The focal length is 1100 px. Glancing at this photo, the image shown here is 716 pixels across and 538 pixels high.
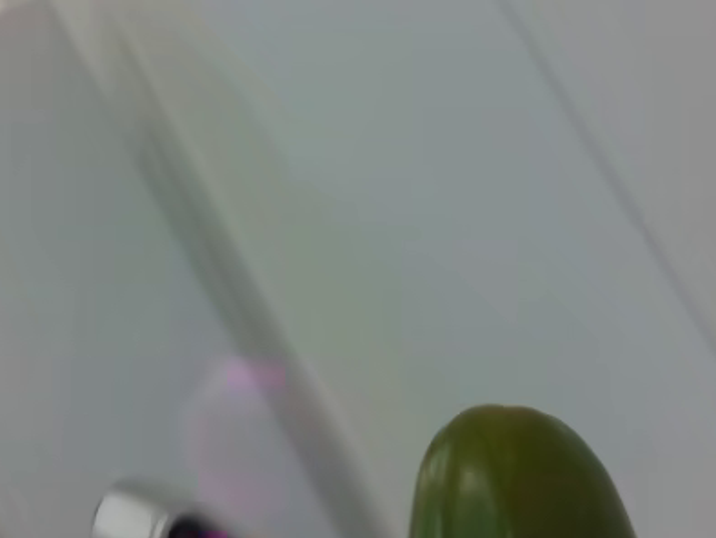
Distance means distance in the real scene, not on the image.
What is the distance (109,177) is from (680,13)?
84.4 centimetres

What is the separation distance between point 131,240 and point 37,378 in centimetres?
18.1

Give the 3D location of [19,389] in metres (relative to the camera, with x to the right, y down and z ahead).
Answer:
(-0.359, 0.128, 1.146)

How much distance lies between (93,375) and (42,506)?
14.7cm

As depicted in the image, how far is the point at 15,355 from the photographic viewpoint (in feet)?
3.774

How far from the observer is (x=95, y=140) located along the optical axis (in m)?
1.202

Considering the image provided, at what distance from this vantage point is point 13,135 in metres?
1.179

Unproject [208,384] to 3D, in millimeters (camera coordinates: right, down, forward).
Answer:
(-165, 127, 1197)

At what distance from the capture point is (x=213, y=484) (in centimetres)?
117.9

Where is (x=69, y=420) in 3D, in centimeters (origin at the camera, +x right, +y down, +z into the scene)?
(-30.7, 16.2, 115.4)

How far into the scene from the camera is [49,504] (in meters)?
1.136

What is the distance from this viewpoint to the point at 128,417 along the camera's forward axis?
1.169 meters

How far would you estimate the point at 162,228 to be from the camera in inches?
47.64

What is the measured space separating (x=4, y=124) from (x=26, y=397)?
29.4cm

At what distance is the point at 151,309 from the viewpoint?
46.98 inches

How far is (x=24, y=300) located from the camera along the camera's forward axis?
116.0 centimetres
